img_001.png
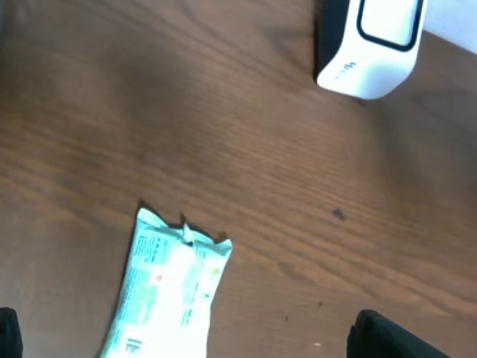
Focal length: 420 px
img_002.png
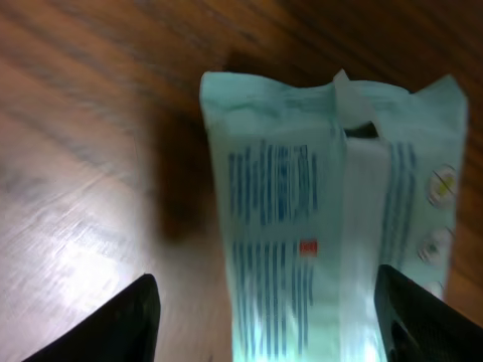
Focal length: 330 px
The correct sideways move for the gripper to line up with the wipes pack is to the right.
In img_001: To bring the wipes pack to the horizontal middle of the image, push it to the right.
